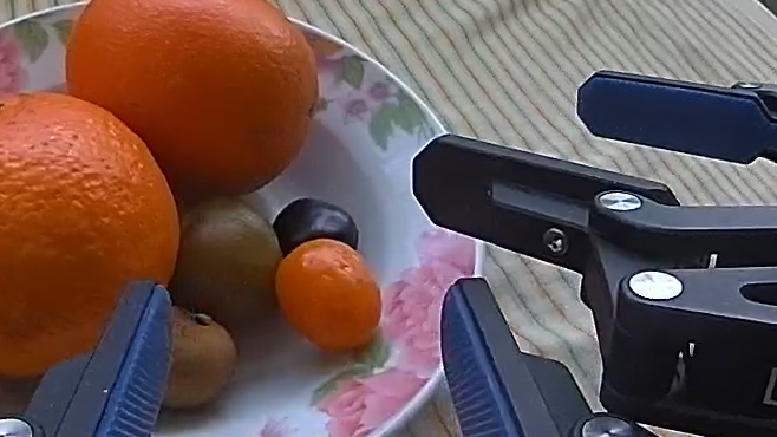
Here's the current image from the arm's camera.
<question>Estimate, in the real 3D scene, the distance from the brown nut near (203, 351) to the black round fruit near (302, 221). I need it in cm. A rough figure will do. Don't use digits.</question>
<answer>Five centimetres</answer>
